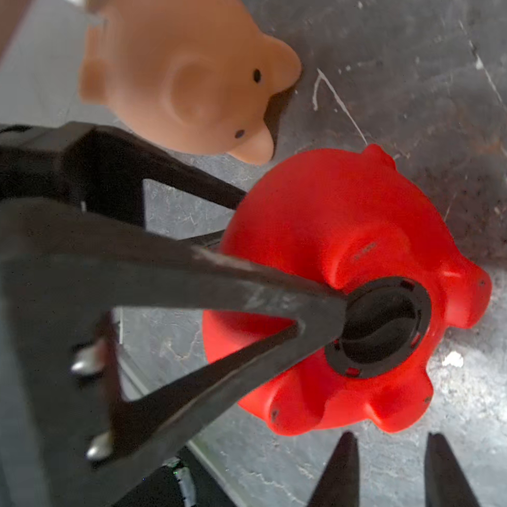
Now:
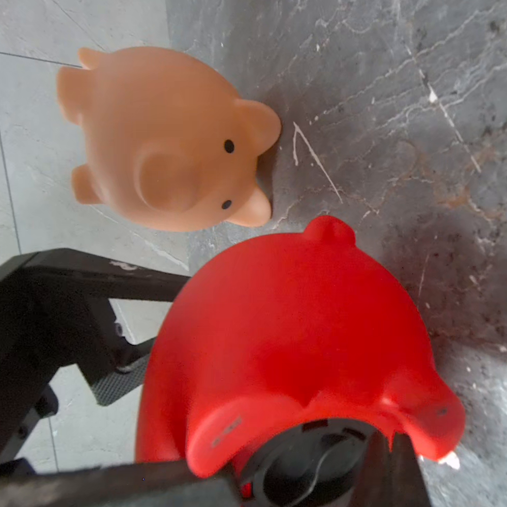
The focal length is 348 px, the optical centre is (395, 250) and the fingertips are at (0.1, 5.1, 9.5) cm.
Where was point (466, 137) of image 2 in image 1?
[506, 99]
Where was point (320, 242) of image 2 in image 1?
[379, 161]
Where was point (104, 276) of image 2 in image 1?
[168, 163]
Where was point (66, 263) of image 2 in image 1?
[132, 140]
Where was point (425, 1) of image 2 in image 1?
out of view
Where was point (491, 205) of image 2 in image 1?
out of view
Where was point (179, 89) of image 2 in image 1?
[219, 6]
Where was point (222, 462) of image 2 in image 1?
[348, 284]
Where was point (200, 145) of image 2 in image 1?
[233, 66]
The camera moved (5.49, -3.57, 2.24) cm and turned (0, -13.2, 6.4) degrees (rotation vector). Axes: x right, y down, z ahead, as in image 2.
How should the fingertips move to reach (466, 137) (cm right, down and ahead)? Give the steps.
Match in image 1: (506, 99)
Lens distortion: small
With the camera's turn undone = (506, 99) rotated by (0, 13.2, -6.4) degrees = (583, 66)
Disparity in x = 583 - 466 = 117 px
Pixels from centre = 583 - 395 = 188 px
Depth = (focal length * move right - pixels from centre * move ahead) / disparity = (348 * 5.49 - 188 * 2.24) / 117 = (1910.52 - 421.12) / 117 = 1489.4 / 117 = 12.7 cm
Right of the camera ~ 2.6 cm
Down from the camera ~ -3.8 cm
From the fingertips = (right, down, depth) - fingertips = (2.6, -3.8, 12.7) - (0.1, 5.1, 9.5) = (2.5, -8.9, 3.2) cm
Would closing now pinch that exact spot? no
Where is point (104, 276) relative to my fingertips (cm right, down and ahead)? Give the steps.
Match in image 1: (168, 163)
Lens distortion: small
With the camera's turn undone = (168, 163) rotated by (0, 13.2, -6.4) degrees = (262, 192)
Disparity in x = 262 - 104 = 158 px
Pixels from centre = 262 - 395 = -133 px
Depth = (focal length * move right - pixels from centre * move ahead) / disparity = (348 * 5.49 - (-133) * 2.24) / 158 = (1910.52 - (-297.92)) / 158 = 2208.44 / 158 = 14.0 cm
Right of the camera = (x - centre x) * depth / focal length = (104 - 395) * 14.0 / 348 = -11.7 cm
Down from the camera = (y - centre y) * depth / focal length = (276 - 250) * 14.0 / 348 = 1.0 cm
From the fingertips = (right, down, depth) - fingertips = (-11.7, 1.0, 14.0) - (0.1, 5.1, 9.5) = (-11.8, -4.1, 4.5) cm
Would closing now pinch that exact spot? no
